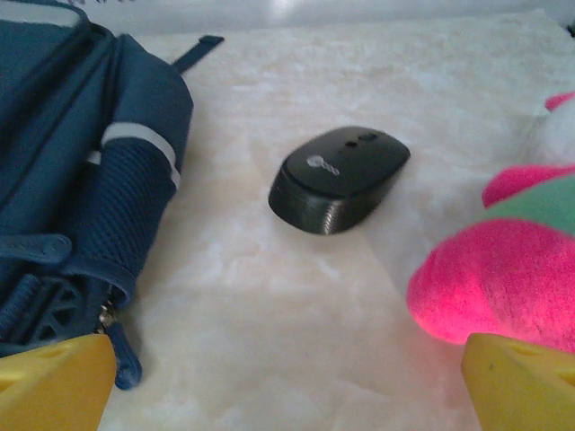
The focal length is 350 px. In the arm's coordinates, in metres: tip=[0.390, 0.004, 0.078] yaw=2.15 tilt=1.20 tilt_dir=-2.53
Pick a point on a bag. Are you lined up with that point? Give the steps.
Bag: at (82, 162)
Going straight down, the gripper lands at: (304, 418)
Offset right in the picture ≈ -0.107 m
Offset up in the picture ≈ 0.107 m
Picture right, in the arm's axes = (cos(yaw), sin(yaw)) = (cos(2.15), sin(2.15)) = (-0.547, 0.837)
Picture up, in the arm's axes = (-sin(yaw), cos(yaw)) = (-0.837, -0.547)
Move = offset right * picture right + offset up * picture up = -0.107 * (-0.547, 0.837) + 0.107 * (-0.837, -0.547) = (-0.031, -0.148) m
New position = tip + move = (0.390, 0.004) + (-0.031, -0.148) = (0.359, -0.144) m
Length of the move = sqrt((-0.031)^2 + (-0.148)^2) = 0.151 m
Lined up (within 0.02 m)? 0.151 >= 0.02, so no
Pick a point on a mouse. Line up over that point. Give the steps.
Mouse: at (341, 175)
Going straight down, the gripper lands at: (304, 418)
Offset right in the picture ≈ 0.026 m
Offset up in the picture ≈ 0.112 m
Picture right, in the arm's axes = (cos(yaw), sin(yaw)) = (cos(2.15), sin(2.15)) = (-0.547, 0.837)
Picture up, in the arm's axes = (-sin(yaw), cos(yaw)) = (-0.837, -0.547)
Move = offset right * picture right + offset up * picture up = 0.026 * (-0.547, 0.837) + 0.112 * (-0.837, -0.547) = (-0.108, -0.040) m
New position = tip + move = (0.390, 0.004) + (-0.108, -0.040) = (0.282, -0.036) m
Length of the move = sqrt((-0.108)^2 + (-0.040)^2) = 0.115 m
Lined up before moving (within 0.02 m)? 0.115 >= 0.02, so no
